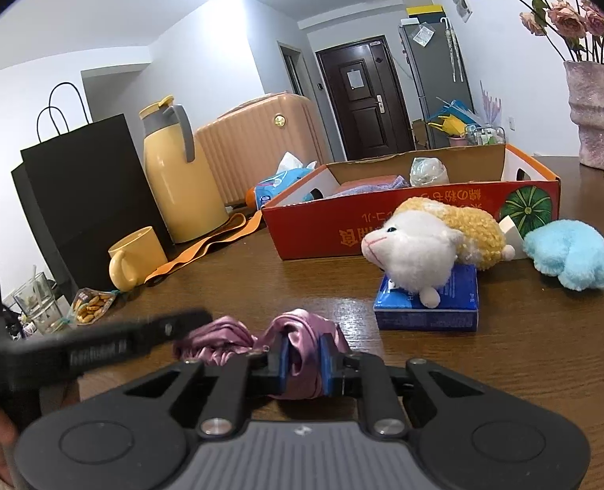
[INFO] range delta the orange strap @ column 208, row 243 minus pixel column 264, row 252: 9.7 cm
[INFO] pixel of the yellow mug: column 134, row 259
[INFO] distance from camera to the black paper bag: 40.7 cm
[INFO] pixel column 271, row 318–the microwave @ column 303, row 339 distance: not in view
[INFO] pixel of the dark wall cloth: dark wall cloth not visible
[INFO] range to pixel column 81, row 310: 36.9 cm
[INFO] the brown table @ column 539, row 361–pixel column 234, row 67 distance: 315.3 cm
